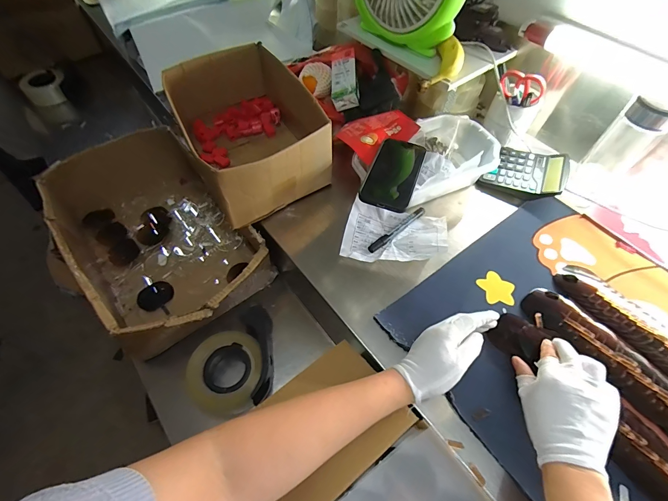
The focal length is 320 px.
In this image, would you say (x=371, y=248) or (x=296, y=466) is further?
(x=371, y=248)

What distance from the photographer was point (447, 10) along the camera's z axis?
0.555 metres

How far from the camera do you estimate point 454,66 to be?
57.0cm

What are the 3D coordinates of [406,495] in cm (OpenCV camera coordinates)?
(8.6, 29.1, 38.4)

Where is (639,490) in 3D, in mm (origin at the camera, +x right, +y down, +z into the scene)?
(340, 267, 360)

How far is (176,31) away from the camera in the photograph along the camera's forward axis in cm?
79.0

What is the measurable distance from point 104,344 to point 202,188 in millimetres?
1189

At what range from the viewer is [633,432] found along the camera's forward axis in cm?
37.7

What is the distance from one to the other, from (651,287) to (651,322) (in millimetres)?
72

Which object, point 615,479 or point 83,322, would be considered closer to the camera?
point 615,479

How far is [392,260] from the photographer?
511 mm

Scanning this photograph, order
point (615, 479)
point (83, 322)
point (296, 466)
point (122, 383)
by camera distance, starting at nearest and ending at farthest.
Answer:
point (296, 466)
point (615, 479)
point (122, 383)
point (83, 322)

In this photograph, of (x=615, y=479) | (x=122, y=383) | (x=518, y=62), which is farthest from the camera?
(x=122, y=383)

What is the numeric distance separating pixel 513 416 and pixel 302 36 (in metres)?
0.996

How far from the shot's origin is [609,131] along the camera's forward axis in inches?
20.85

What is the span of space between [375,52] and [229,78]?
314 mm

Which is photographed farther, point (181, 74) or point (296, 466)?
point (181, 74)

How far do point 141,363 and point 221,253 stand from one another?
25.1 centimetres

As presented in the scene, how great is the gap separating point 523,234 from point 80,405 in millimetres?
1426

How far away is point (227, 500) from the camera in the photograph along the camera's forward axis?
25.9 centimetres

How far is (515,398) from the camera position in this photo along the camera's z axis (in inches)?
16.18

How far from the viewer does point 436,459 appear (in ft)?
1.307

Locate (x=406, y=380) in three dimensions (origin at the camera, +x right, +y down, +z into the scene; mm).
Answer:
(84, 150, 371)
